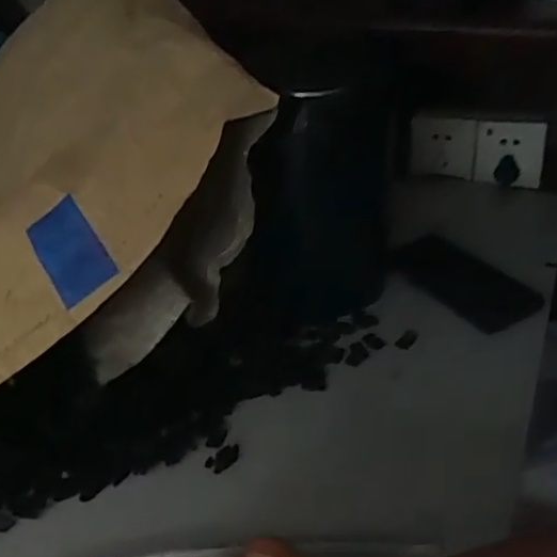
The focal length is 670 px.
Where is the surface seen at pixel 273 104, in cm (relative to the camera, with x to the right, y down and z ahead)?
(-0.4, -13.1, 51.0)

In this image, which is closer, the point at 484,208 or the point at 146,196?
the point at 146,196

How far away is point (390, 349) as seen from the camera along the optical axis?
2.076 ft

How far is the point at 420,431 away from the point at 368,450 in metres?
0.05

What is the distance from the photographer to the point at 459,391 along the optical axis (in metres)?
0.58

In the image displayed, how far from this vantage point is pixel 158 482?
0.53m

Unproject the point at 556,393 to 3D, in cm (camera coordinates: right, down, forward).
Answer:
(33.2, 13.7, 79.7)

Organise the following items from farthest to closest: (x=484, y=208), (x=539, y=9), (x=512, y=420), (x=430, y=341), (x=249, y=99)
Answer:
(x=484, y=208)
(x=539, y=9)
(x=430, y=341)
(x=512, y=420)
(x=249, y=99)

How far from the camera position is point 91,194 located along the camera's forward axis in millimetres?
555

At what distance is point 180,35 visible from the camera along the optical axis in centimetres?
60.6

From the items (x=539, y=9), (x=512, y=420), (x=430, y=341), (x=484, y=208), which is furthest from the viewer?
(x=484, y=208)

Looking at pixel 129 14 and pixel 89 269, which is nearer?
pixel 89 269

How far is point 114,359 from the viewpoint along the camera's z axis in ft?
2.00

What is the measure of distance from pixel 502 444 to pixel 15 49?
29.11 inches

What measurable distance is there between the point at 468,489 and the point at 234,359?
23.8 cm

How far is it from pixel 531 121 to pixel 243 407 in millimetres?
552

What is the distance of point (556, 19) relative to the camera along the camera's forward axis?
77.3 cm

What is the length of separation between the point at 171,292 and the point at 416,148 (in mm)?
447

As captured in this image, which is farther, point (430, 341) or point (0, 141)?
point (0, 141)

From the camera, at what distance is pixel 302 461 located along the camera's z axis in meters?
0.56

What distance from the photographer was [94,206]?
1.807ft

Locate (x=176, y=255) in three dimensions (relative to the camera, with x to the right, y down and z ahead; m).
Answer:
(-0.092, -0.021, 0.614)

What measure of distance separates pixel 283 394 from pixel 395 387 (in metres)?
0.10
